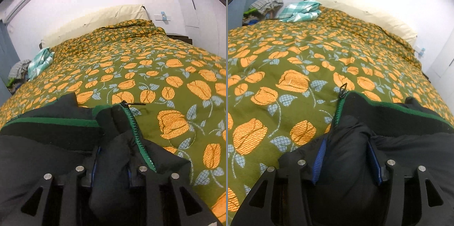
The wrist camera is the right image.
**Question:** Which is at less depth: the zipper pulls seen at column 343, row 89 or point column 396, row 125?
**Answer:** Point column 396, row 125

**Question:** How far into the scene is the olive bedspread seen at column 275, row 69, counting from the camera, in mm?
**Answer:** ~135 mm

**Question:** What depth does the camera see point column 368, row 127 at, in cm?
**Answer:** ~13 cm

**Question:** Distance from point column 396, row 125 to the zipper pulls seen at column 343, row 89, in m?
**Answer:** ~0.09 m

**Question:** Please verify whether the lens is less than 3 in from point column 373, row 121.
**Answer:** No

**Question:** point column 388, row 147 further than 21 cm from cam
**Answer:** No

